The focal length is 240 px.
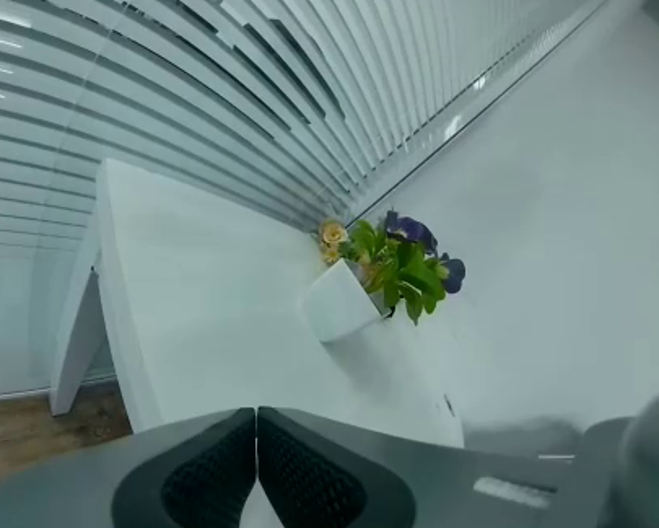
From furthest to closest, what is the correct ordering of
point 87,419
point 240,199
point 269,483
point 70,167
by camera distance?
point 87,419 > point 240,199 > point 70,167 > point 269,483

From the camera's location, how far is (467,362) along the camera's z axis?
715mm

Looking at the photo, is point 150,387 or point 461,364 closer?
point 150,387

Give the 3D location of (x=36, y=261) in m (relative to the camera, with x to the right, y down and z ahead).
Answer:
(-0.342, -0.013, 0.161)

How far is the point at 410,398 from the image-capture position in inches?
14.94

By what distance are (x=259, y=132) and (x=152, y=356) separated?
27.5 cm

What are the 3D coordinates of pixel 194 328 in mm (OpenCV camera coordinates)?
(-79, 38, 126)

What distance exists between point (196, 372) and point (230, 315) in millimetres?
55

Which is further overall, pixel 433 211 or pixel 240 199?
pixel 433 211

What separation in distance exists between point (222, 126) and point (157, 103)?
76 mm

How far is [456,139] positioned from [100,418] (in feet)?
3.91

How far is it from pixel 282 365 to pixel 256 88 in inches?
10.67

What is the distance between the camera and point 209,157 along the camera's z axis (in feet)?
0.82

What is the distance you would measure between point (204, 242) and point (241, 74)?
0.566ft

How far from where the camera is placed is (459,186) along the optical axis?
2.502ft

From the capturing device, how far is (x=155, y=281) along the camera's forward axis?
12.1 cm

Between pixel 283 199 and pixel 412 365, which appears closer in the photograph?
pixel 283 199

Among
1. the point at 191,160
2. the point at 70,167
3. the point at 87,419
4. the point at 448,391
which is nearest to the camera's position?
the point at 70,167

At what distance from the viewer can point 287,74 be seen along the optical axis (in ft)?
0.76

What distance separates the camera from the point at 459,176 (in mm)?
686

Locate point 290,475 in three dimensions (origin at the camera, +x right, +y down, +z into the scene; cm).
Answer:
(-1.0, 7.7, 7.1)

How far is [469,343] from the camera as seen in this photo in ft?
2.37

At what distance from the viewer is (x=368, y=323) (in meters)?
0.22
